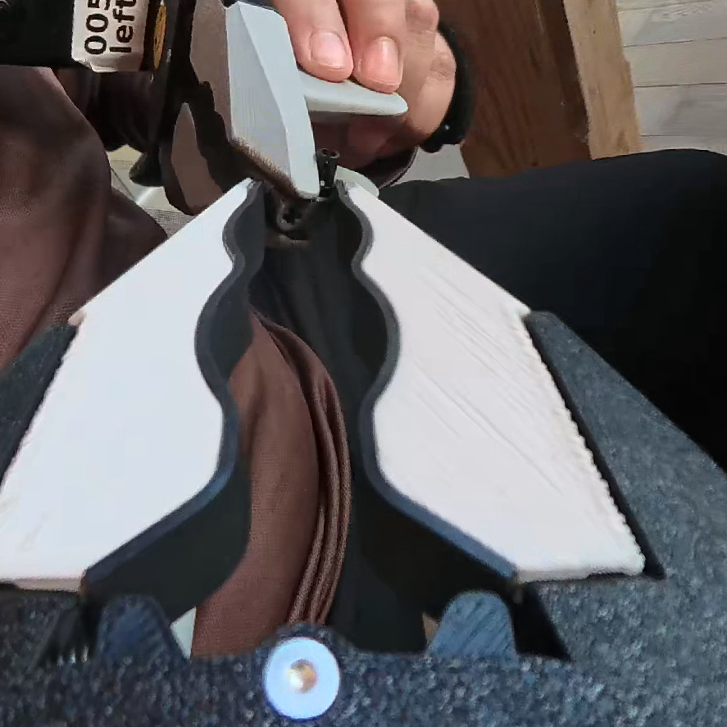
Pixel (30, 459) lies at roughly 7.4 centimeters from the camera.
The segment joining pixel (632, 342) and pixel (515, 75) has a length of 56.9 centimeters.
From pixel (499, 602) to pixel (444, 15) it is 82.6 centimeters.
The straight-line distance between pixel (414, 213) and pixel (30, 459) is 34.9 centimeters.
